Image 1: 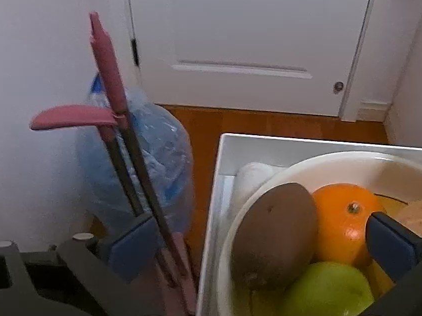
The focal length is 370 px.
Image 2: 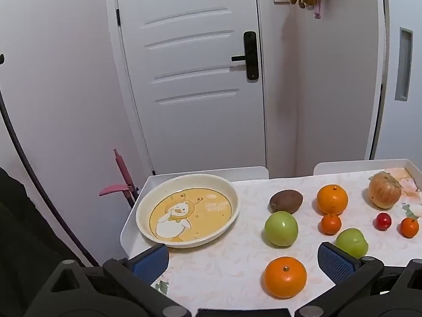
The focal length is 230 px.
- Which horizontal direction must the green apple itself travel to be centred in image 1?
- left
